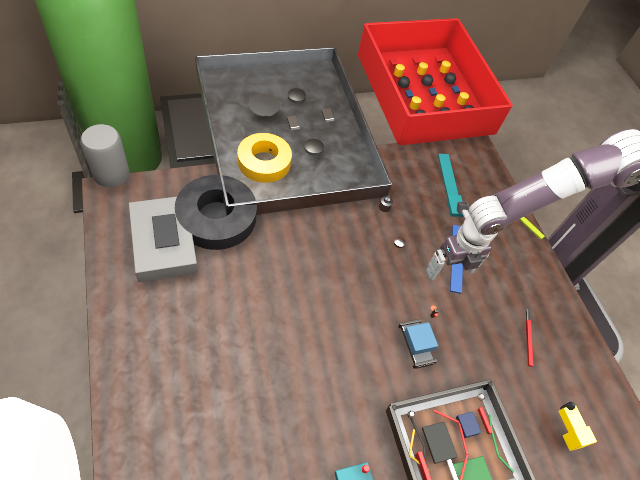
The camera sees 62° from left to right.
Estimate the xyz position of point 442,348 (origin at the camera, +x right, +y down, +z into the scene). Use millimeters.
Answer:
(313, 277, 1352)

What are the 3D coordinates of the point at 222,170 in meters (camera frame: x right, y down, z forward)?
(-0.289, -0.206, 1.566)

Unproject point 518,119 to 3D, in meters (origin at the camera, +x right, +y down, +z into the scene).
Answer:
(1.122, -0.681, 2.990)

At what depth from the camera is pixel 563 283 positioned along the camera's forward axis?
1510 mm

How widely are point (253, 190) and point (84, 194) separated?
0.466 meters

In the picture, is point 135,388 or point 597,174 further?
point 135,388

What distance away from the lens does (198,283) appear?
1365 mm

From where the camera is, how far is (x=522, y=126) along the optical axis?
296.2 centimetres

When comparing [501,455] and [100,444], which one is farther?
[501,455]

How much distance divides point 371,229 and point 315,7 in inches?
53.93

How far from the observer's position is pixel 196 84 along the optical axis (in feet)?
8.541

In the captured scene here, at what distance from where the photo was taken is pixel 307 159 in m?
1.632

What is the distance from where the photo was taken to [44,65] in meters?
2.307

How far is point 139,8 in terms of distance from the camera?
7.225 feet

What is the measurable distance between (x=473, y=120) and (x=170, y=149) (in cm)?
123.9

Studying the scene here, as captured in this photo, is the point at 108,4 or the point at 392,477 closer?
the point at 392,477

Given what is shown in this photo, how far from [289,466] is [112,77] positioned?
1.510m

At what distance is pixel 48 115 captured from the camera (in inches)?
99.64

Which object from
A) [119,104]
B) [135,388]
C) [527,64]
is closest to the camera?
[135,388]

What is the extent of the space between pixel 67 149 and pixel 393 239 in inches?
68.45

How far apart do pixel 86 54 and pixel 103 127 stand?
0.587m

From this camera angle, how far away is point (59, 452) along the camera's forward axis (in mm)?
441

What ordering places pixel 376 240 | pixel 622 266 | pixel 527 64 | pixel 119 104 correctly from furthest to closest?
pixel 527 64
pixel 622 266
pixel 119 104
pixel 376 240
